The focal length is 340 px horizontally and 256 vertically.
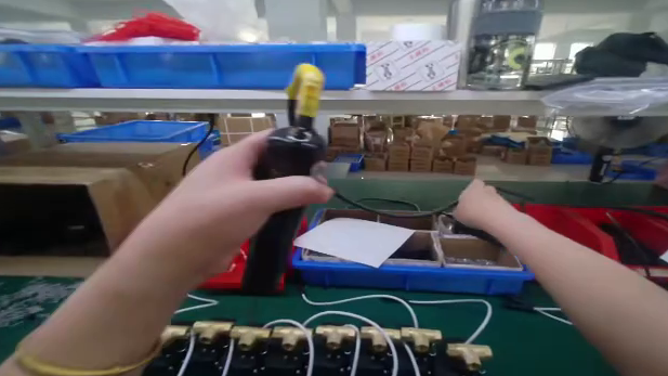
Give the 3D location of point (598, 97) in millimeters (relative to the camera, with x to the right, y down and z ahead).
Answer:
(352, -159, 427)

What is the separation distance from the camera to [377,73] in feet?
1.458

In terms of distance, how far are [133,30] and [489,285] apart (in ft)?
2.550

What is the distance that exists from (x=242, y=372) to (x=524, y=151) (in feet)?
13.914

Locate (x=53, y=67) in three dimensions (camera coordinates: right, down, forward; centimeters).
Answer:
(-42.3, -24.1, 52.7)

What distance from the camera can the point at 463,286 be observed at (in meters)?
0.615

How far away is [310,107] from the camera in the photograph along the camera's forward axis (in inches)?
8.25

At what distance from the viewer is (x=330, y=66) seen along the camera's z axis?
1.533 feet

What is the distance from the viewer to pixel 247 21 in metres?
0.555

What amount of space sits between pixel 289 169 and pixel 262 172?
1.6 centimetres

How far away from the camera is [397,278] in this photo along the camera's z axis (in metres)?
0.626

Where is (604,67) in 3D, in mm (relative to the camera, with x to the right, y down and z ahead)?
(515, -302, 606)

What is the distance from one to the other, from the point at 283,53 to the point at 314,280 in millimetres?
504

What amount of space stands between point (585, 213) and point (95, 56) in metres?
0.960

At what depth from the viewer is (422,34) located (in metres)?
0.583

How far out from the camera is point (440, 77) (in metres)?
0.436

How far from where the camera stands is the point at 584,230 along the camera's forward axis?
2.202 ft
